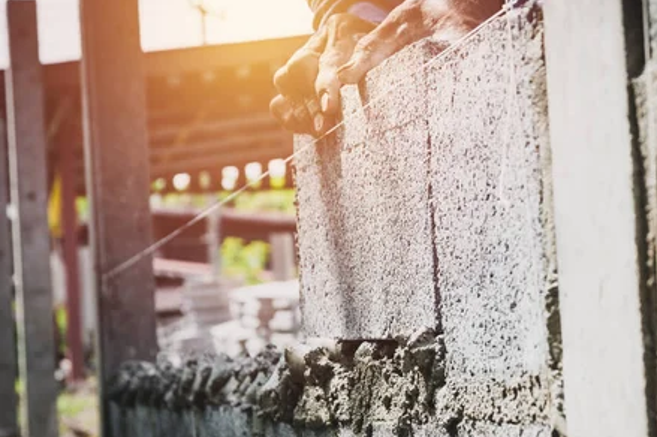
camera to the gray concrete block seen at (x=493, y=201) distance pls 0.790m
